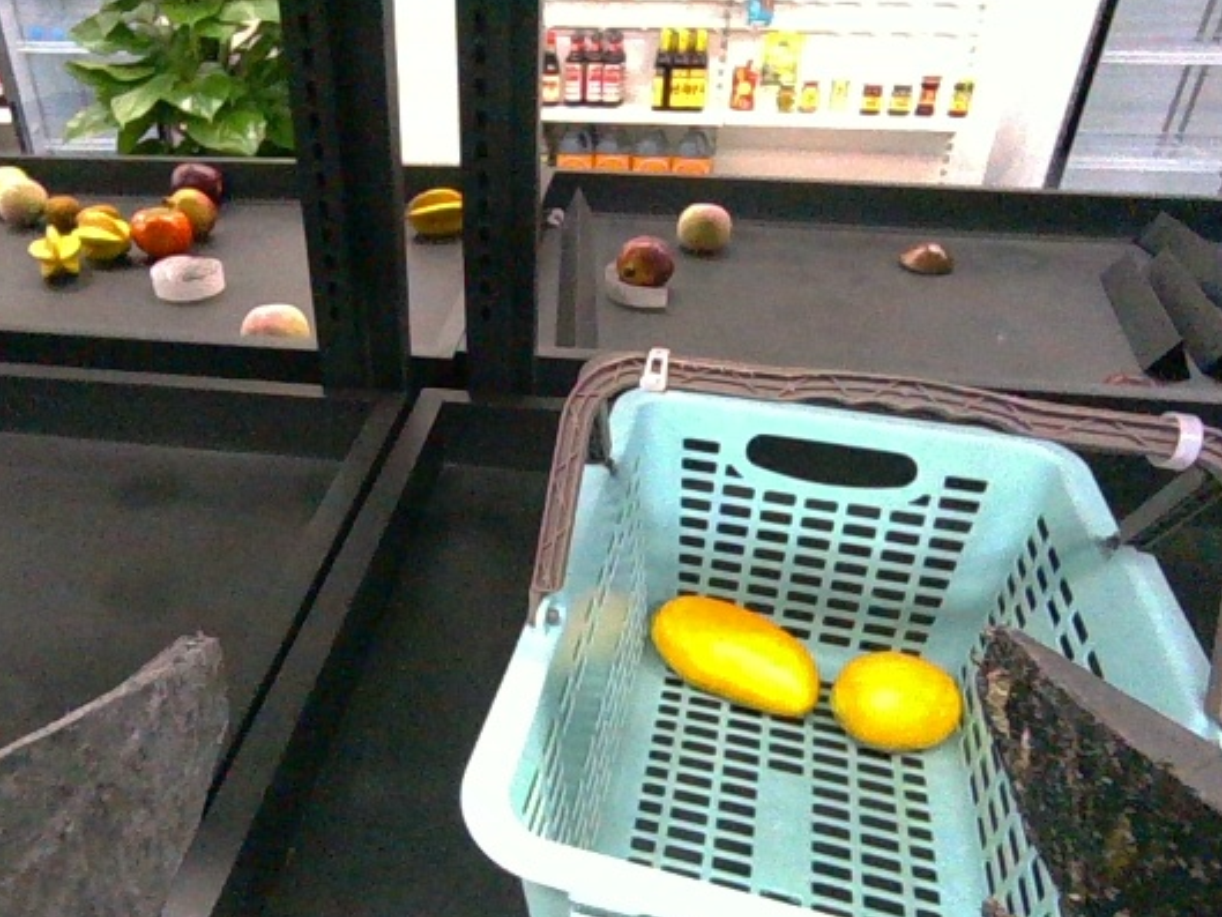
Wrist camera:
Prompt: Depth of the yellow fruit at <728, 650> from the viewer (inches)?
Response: About 24.3 inches.

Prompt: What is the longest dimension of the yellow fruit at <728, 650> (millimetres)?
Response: About 115 millimetres.

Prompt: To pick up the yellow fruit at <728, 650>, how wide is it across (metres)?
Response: About 0.061 metres.

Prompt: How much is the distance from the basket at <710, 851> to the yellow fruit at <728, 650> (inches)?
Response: About 5.3 inches.

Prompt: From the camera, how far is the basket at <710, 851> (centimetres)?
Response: About 53.6 centimetres.

